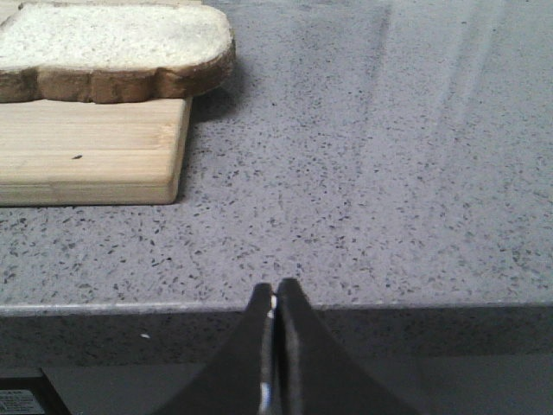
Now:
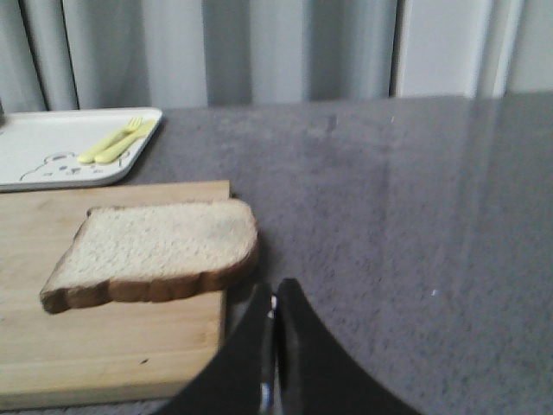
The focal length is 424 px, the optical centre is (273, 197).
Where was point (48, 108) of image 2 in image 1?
out of view
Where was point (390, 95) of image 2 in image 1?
out of view
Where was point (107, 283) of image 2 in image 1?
[35, 70]
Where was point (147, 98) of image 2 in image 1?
out of view
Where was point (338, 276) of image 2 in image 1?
[326, 103]
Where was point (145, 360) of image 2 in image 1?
[79, 156]
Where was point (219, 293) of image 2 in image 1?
[181, 101]
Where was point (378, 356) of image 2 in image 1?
[367, 178]
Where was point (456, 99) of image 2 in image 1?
out of view
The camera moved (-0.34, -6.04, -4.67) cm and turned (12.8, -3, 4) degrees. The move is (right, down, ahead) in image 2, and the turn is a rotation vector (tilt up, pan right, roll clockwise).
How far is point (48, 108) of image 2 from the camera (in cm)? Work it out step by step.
In image 1: out of view, so can't triangulate
Depth by eye ≈ 76.0 cm
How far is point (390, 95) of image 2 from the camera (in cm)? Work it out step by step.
In image 1: out of view, so can't triangulate
Depth by eye ≈ 78.5 cm
